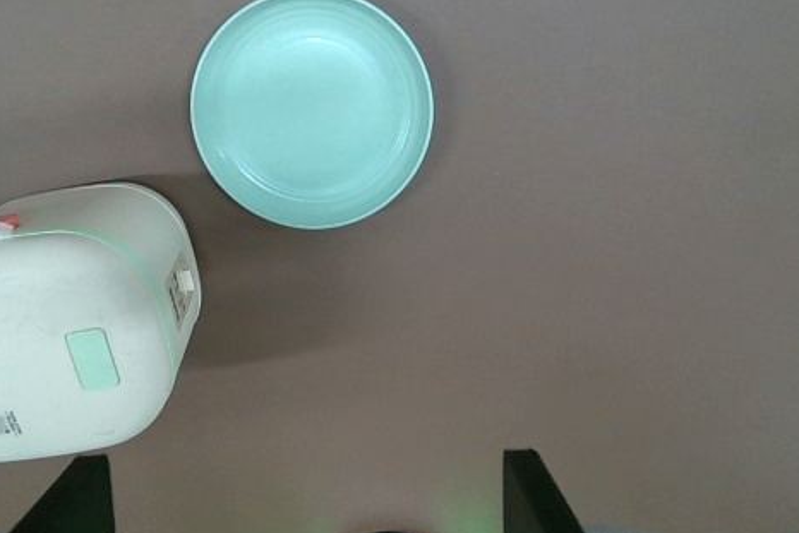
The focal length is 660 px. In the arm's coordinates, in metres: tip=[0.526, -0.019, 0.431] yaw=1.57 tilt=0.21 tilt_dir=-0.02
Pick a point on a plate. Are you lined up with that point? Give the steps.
Plate: pixel (311, 88)
Spot straight below the gripper: (346, 111)
Offset right in the picture ~ -0.029 m
Offset up in the picture ~ 0.021 m
Picture right, in the arm's axes = (cos(yaw), sin(yaw)) = (cos(1.57), sin(1.57)) = (0.001, 1.000)
Picture up, in the arm's axes = (-sin(yaw), cos(yaw)) = (-1.000, 0.001)
Move = offset right * picture right + offset up * picture up = -0.029 * (0.001, 1.000) + 0.021 * (-1.000, 0.001) = (-0.021, -0.029) m
Goal = tip + move = (0.526, -0.019) + (-0.021, -0.029) = (0.505, -0.048) m
Distance to move = sqrt((-0.021)**2 + (-0.029)**2) = 0.036 m
Lined up (within 0.02 m)? 0.036 >= 0.02, so no
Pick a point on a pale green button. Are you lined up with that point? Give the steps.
Pale green button: pixel (86, 345)
Spot straight below the gripper: (346, 111)
Offset right in the picture ~ -0.171 m
Offset up in the picture ~ -0.115 m
Picture right, in the arm's axes = (cos(yaw), sin(yaw)) = (cos(1.57), sin(1.57)) = (0.001, 1.000)
Picture up, in the arm's axes = (-sin(yaw), cos(yaw)) = (-1.000, 0.001)
Move = offset right * picture right + offset up * picture up = -0.171 * (0.001, 1.000) + (-0.115) * (-1.000, 0.001) = (0.115, -0.171) m
Goal = tip + move = (0.526, -0.019) + (0.115, -0.171) = (0.641, -0.190) m
Distance to move = sqrt(0.115**2 + (-0.171)**2) = 0.206 m
Lined up (within 0.02 m)? 0.206 >= 0.02, so no
